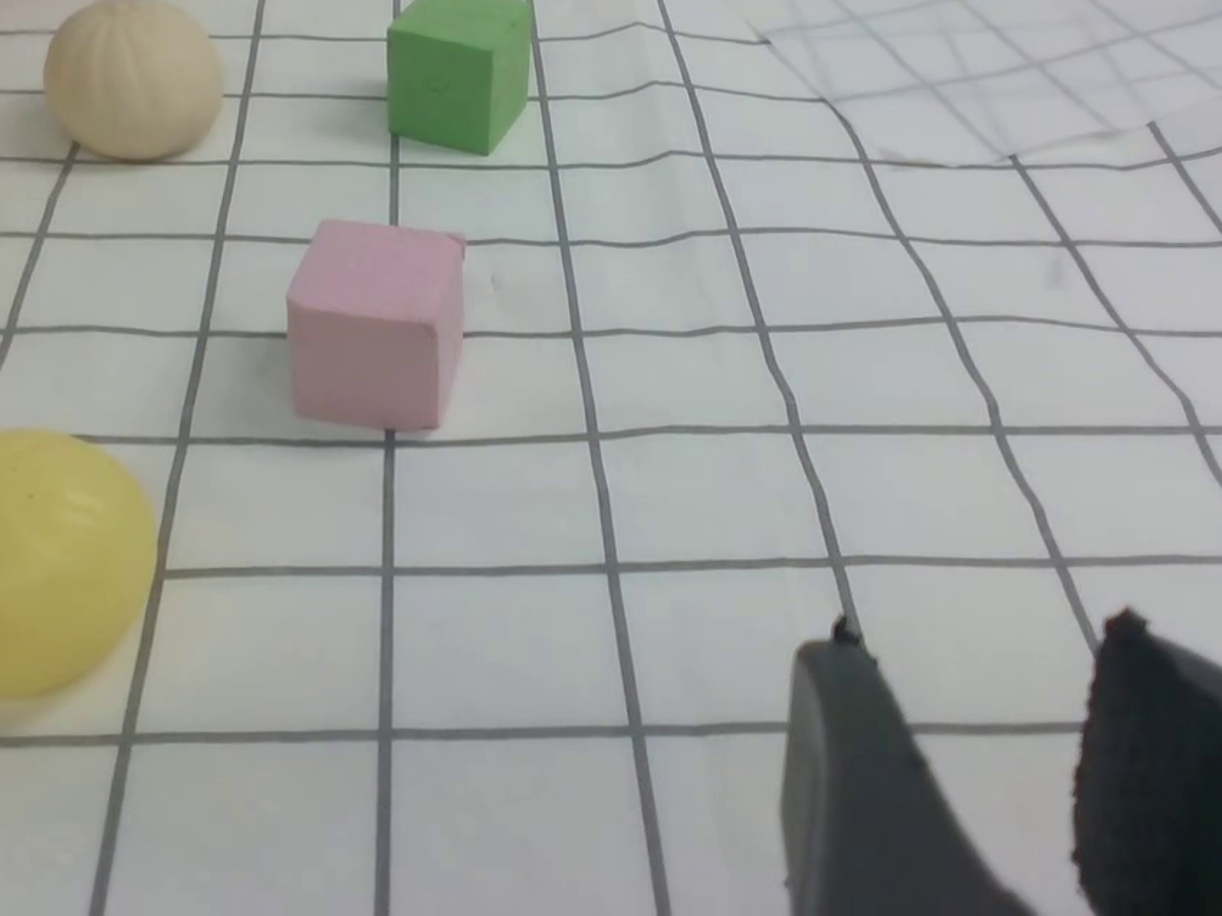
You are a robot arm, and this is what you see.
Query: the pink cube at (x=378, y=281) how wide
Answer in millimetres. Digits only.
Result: 40
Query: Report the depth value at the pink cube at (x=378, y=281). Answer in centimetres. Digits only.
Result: 29.6
